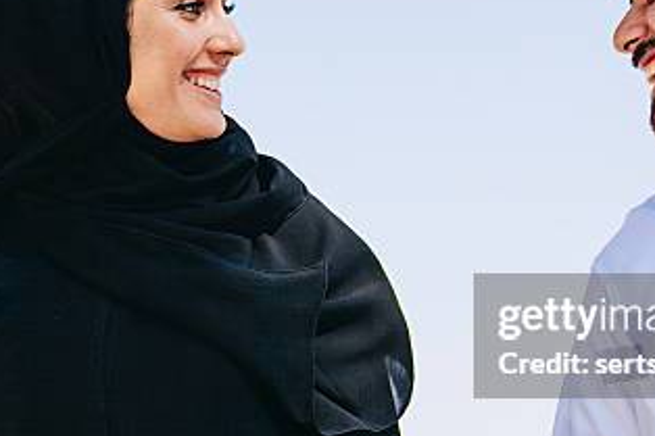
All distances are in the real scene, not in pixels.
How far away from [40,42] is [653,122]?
0.73 meters

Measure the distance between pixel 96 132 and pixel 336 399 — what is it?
0.41 metres

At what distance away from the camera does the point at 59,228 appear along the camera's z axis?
2.33 m

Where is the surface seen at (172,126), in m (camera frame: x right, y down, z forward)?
(-0.18, -0.10, 2.32)

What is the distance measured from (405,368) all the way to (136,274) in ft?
1.18

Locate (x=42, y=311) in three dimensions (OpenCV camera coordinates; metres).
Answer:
(-0.32, 0.10, 2.27)

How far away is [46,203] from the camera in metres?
2.35

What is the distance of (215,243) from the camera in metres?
2.32

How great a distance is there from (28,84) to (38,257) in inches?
8.2

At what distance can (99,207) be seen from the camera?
92.1 inches

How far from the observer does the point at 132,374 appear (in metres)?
2.25

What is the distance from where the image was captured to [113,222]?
2.32 meters

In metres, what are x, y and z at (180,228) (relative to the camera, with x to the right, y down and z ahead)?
(-0.17, 0.01, 2.31)

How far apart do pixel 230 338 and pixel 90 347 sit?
155mm

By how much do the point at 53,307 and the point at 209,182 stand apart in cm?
23

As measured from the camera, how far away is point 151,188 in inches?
91.6

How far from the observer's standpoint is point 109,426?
224 cm

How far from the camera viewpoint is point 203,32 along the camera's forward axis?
91.1 inches
